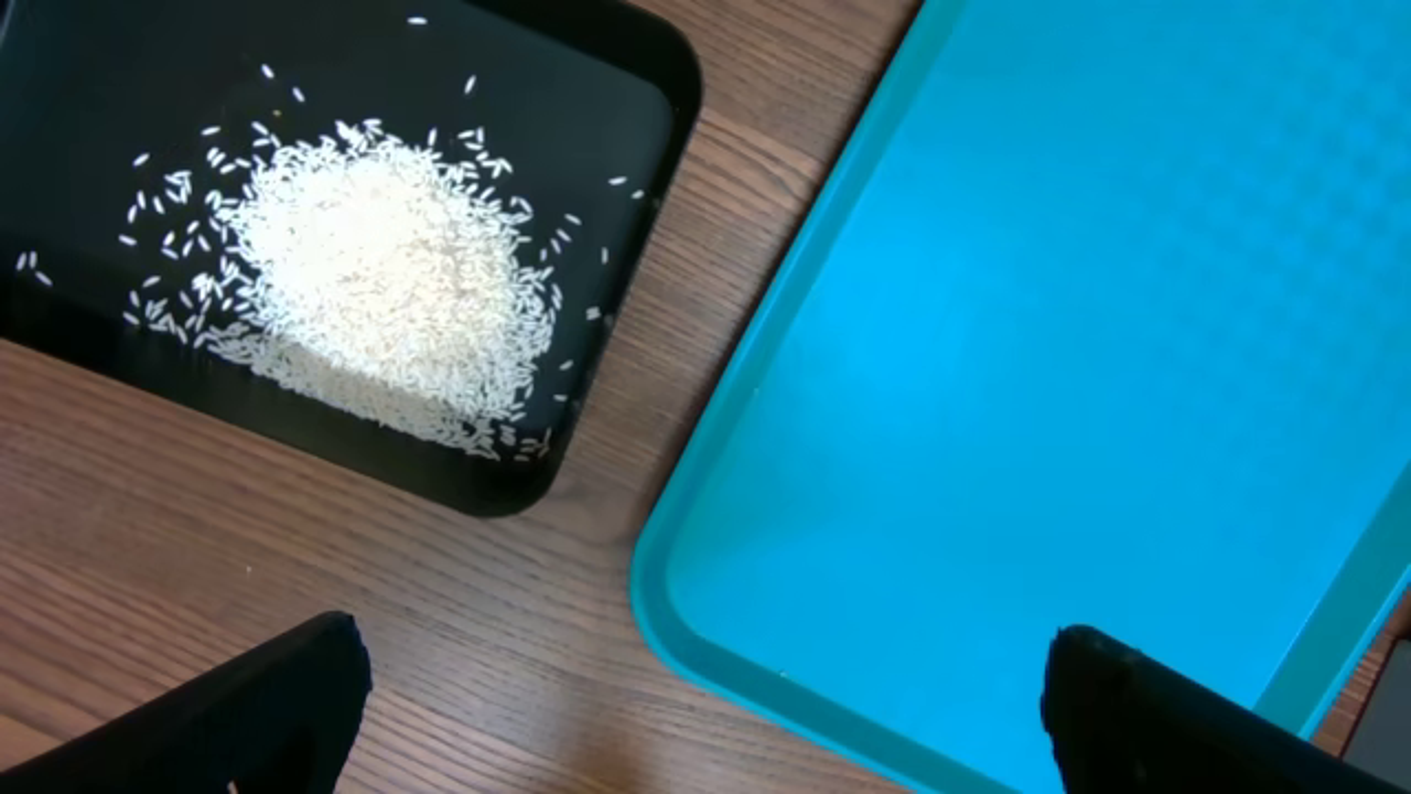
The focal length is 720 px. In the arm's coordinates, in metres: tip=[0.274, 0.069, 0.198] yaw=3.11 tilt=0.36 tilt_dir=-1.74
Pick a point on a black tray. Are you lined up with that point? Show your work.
Black tray: pixel (596, 89)
Going straight down, the gripper lands at: (679, 430)
Error right in the picture ≈ -0.033 m
Error up in the picture ≈ 0.136 m
Picture right, in the arm's axes = (cos(yaw), sin(yaw)) = (cos(3.11), sin(3.11)) = (-1.000, 0.032)
Picture up, in the arm's axes = (-sin(yaw), cos(yaw)) = (-0.032, -1.000)
Move = error right · picture right + error up · picture up = -0.033 · (-1.000, 0.032) + 0.136 · (-0.032, -1.000) = (0.029, -0.137) m
New position = tip + move = (0.274, 0.069) + (0.029, -0.137) = (0.303, -0.068) m
Distance to move = √(0.029² + (-0.137)²) = 0.140 m
Lined up (within 0.02 m)? 0.140 ≥ 0.02, so no
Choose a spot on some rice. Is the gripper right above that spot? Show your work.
Rice: pixel (378, 279)
Going straight down, the gripper lands at: (679, 430)
Error right in the picture ≈ -0.121 m
Error up in the picture ≈ 0.061 m
Picture right, in the arm's axes = (cos(yaw), sin(yaw)) = (cos(3.11), sin(3.11)) = (-1.000, 0.032)
Picture up, in the arm's axes = (-sin(yaw), cos(yaw)) = (-0.032, -1.000)
Move = error right · picture right + error up · picture up = -0.121 · (-1.000, 0.032) + 0.061 · (-0.032, -1.000) = (0.119, -0.065) m
New position = tip + move = (0.274, 0.069) + (0.119, -0.065) = (0.393, 0.004) m
Distance to move = √(0.119² + (-0.065)²) = 0.136 m
Lined up (within 0.02 m)? 0.136 ≥ 0.02, so no
